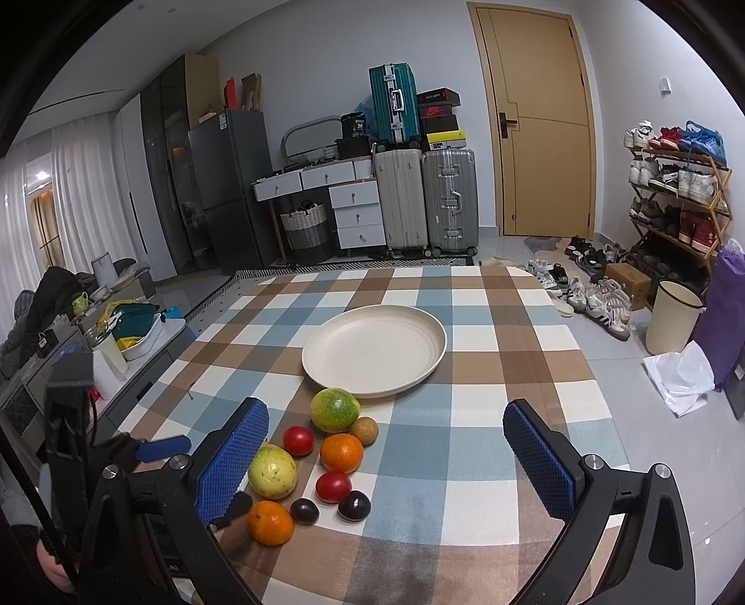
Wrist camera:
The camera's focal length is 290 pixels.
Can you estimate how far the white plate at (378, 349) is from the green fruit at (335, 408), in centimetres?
16 centimetres or so.
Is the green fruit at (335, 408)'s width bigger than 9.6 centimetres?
No.
